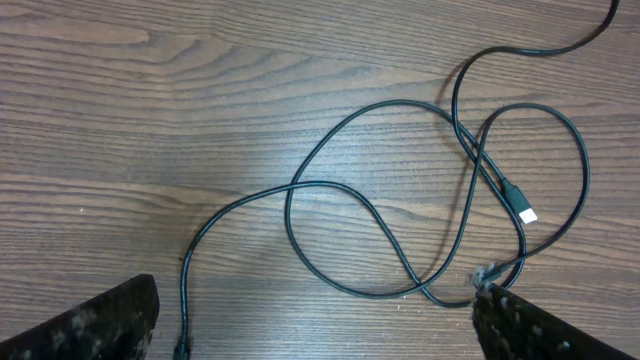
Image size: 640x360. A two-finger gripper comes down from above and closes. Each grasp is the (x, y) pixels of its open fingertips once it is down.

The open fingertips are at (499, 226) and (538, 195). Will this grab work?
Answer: Yes

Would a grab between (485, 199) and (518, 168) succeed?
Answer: No

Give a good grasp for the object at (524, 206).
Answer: [[499, 210], [527, 191]]

